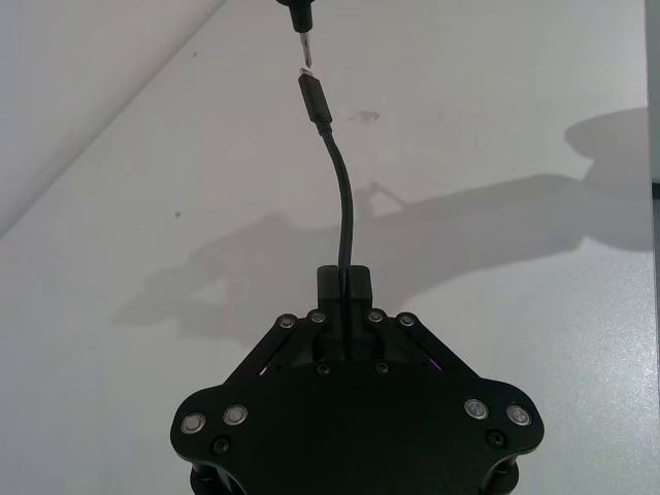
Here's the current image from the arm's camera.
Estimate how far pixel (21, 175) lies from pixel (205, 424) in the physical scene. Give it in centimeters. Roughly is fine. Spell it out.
Forty-eight centimetres.
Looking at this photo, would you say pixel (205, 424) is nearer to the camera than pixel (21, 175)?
Yes.
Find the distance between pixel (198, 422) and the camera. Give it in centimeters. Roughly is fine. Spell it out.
Ten centimetres.
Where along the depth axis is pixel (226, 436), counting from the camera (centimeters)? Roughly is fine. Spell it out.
Ten centimetres.
